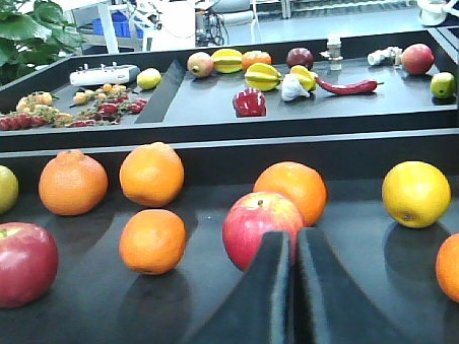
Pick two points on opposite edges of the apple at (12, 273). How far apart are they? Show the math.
True size ≈ 9.4 cm
Edges: (12, 222), (12, 306)
Size in pixels = 306 - 222 = 84 px
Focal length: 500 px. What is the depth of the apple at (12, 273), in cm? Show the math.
Distance from the camera = focal length × true size / size in pixels = 500 × 9.4 / 84 = 56.0 cm
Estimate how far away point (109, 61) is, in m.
1.609
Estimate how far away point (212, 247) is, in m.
0.661
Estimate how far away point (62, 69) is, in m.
1.578
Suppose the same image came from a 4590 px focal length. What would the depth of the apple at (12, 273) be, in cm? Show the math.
Distance from the camera = focal length × true size / size in pixels = 4590 × 9.4 / 84 = 513.6 cm
